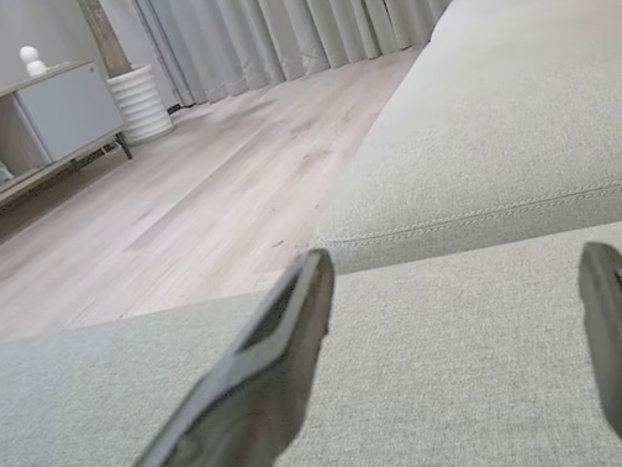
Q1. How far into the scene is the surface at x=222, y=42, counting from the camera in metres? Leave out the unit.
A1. 3.9

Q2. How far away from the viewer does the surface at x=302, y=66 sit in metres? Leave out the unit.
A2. 3.8

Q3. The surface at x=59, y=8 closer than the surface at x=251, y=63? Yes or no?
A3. yes

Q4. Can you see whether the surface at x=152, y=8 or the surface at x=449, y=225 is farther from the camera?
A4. surface at x=152, y=8

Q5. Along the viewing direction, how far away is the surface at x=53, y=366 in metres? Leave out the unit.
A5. 0.5

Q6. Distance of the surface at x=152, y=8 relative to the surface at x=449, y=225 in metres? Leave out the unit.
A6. 3.7

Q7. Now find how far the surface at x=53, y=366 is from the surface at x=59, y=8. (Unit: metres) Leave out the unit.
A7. 3.3

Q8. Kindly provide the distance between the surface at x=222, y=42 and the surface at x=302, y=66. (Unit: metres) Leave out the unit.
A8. 0.5

